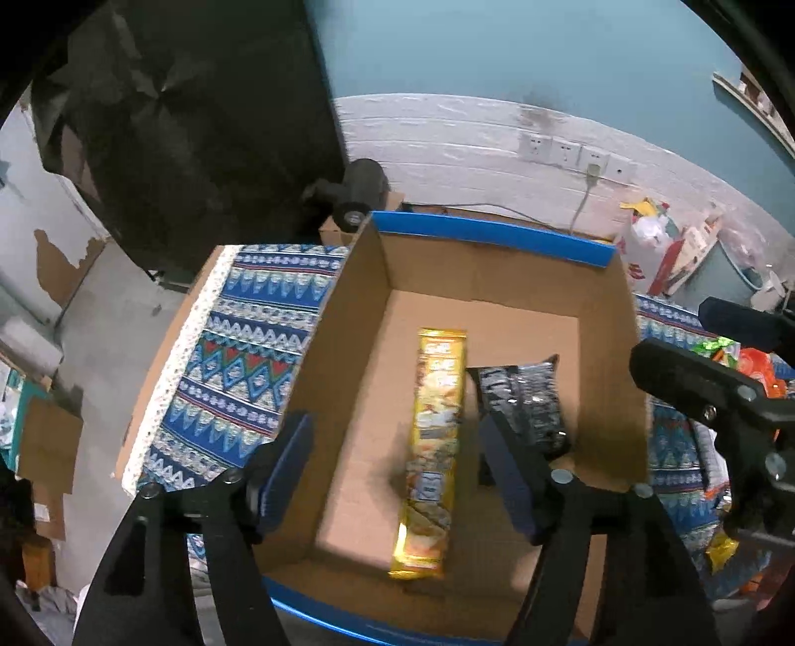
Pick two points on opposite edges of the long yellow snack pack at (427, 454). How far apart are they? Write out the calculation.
Actual span ≈ 3.6 cm
Edges: (409, 452), (455, 458)
Apparent span = √((455 - 409)² + (458 - 452)²) = 46 px
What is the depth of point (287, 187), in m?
0.604
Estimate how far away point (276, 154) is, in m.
0.528
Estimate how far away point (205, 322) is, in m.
0.355
